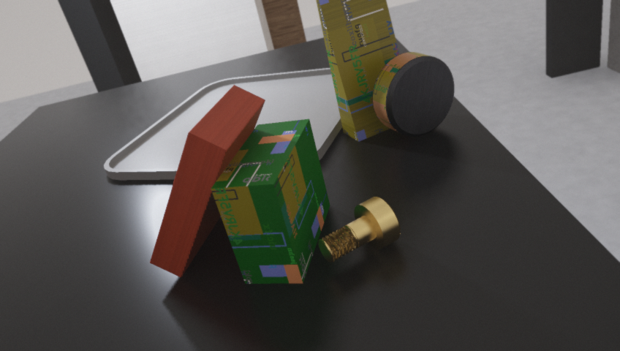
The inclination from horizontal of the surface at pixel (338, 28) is 79°.
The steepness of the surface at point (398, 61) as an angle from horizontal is 17°.
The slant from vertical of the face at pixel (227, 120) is 55°.
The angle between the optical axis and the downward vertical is 62°.
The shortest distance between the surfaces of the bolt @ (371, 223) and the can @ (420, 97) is 6 inches.
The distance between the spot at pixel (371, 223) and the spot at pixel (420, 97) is 8 inches.
